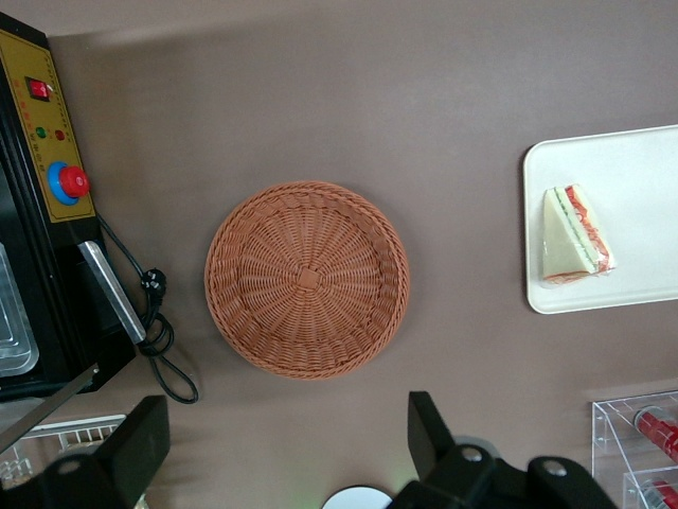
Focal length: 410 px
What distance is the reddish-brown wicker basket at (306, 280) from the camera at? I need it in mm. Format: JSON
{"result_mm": 629}

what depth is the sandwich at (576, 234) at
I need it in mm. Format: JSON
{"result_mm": 565}

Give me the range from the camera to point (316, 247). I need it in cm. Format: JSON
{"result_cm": 61.8}

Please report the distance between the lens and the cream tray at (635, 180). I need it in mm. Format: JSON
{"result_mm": 609}

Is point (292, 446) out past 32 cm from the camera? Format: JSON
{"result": true}

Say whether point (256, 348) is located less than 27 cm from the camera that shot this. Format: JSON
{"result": false}

